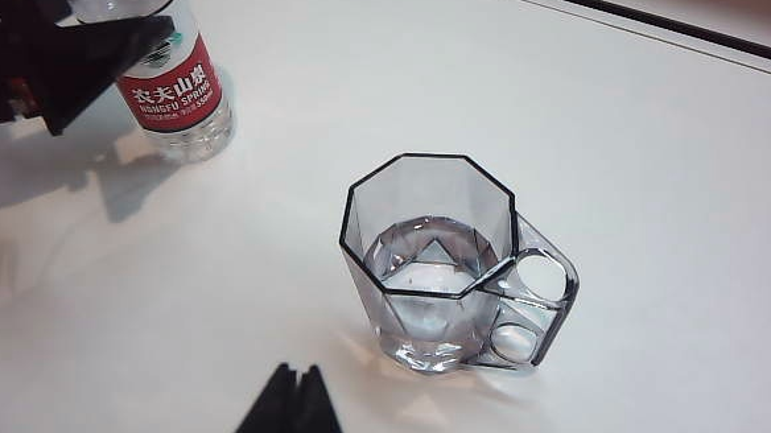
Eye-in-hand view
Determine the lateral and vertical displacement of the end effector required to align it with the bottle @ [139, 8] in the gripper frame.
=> Left: 122 mm; down: 26 mm.
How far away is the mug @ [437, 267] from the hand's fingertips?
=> ~260 mm.
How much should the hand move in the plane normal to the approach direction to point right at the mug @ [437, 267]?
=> Right: 51 mm; down: 154 mm.
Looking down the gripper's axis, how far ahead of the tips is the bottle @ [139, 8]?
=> ~275 mm.
